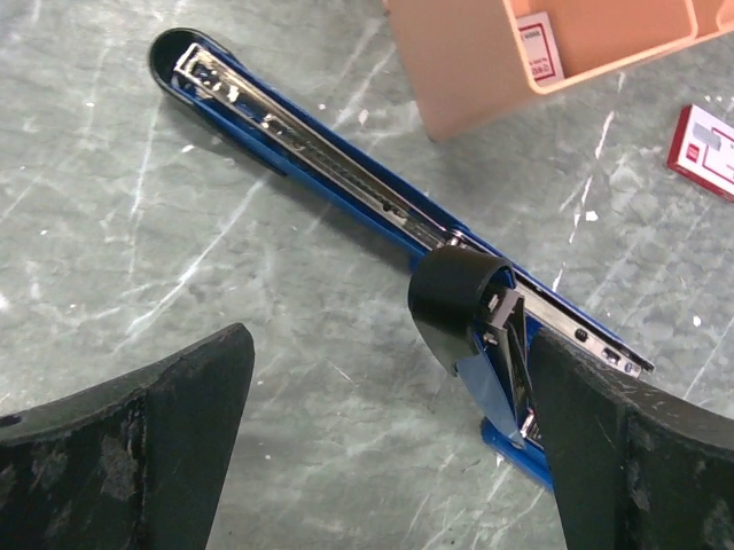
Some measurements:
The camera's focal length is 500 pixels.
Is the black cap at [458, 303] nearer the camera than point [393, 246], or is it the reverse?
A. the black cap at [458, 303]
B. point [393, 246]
A. the black cap at [458, 303]
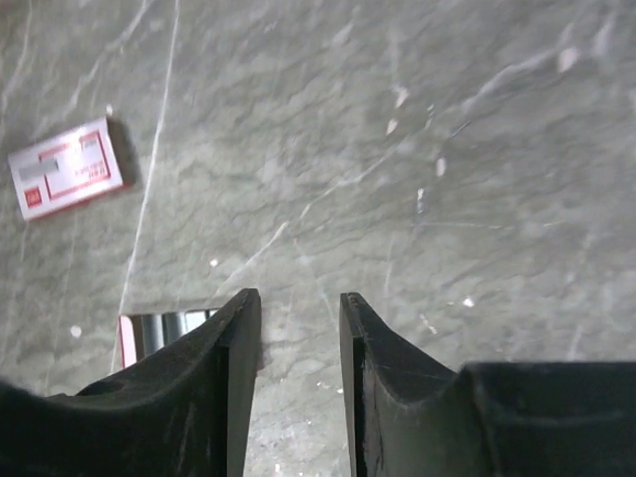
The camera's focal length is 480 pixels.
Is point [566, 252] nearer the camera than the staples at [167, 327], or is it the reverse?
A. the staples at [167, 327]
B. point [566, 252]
B. point [566, 252]
